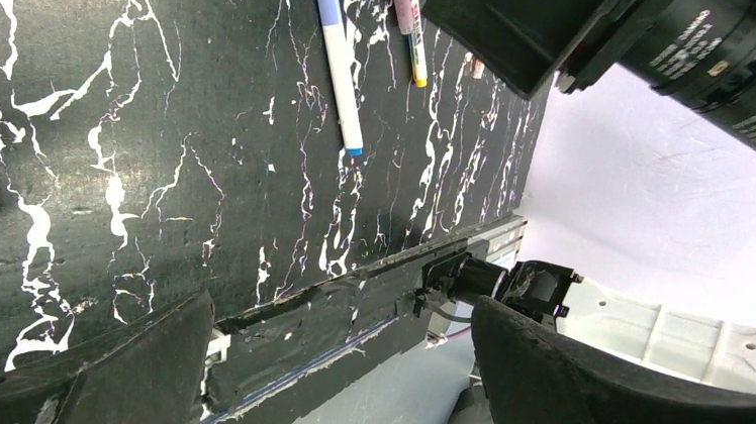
Prompt: Please find the distance between the white pen at (341, 77) and the gripper's fingertips.
Response: 19.3 centimeters.

